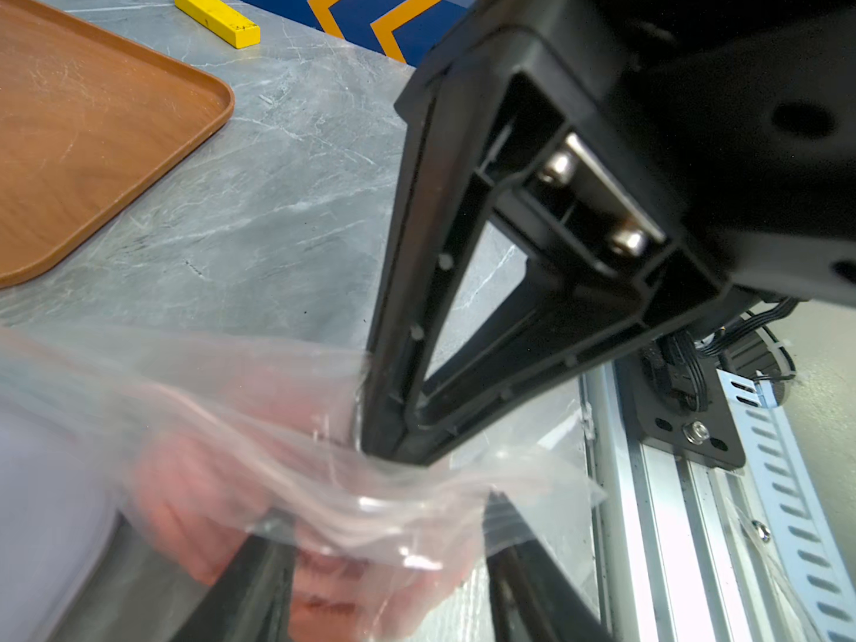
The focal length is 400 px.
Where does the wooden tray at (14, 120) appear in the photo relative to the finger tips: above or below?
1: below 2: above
2: above
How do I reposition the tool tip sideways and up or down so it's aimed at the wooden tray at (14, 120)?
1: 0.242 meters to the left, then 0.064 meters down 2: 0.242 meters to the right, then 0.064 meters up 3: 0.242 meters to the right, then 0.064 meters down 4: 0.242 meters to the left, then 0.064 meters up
4: 0.242 meters to the left, then 0.064 meters up
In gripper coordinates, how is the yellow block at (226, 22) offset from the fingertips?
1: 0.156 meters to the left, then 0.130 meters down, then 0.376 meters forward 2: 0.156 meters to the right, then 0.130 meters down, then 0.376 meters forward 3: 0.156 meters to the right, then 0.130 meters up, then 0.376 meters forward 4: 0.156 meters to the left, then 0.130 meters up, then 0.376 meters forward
4: 0.156 meters to the left, then 0.130 meters up, then 0.376 meters forward
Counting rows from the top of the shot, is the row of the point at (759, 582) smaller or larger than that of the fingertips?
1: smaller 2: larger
2: larger
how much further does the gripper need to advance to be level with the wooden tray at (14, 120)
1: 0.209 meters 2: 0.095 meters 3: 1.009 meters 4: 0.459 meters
1: 0.209 meters
